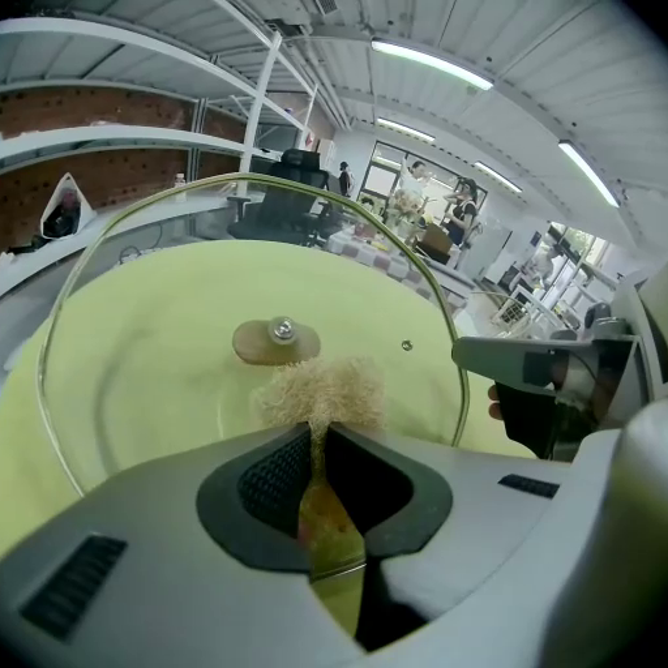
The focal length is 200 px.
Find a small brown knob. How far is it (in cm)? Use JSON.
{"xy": [275, 341], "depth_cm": 13.9}
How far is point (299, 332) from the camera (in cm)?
16.0
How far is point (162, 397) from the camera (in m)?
0.116
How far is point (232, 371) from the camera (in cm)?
15.0
